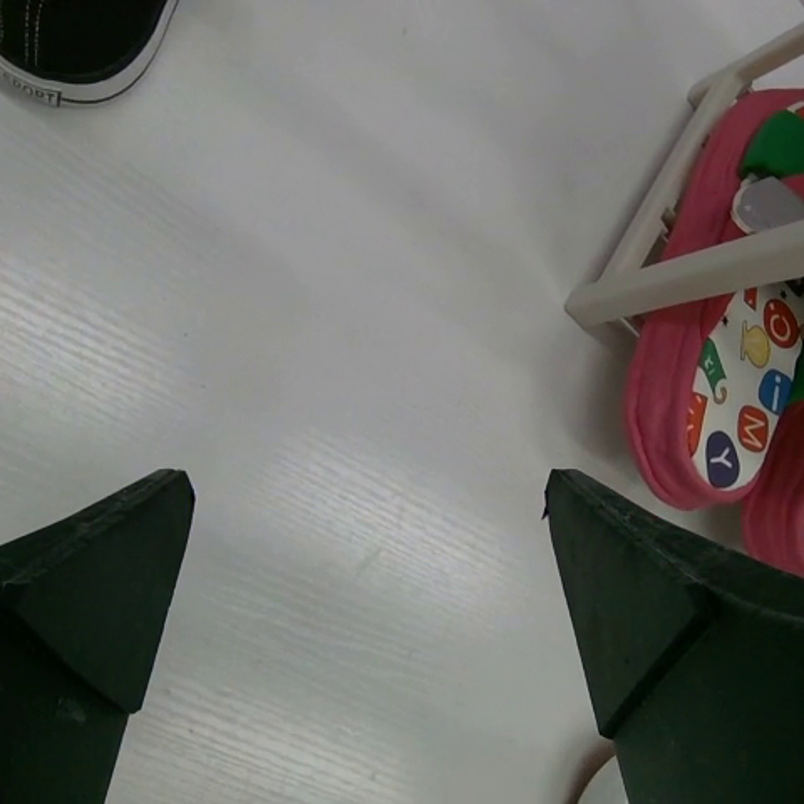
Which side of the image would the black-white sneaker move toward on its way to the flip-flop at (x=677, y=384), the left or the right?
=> Right.
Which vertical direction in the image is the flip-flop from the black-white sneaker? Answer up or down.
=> Down.
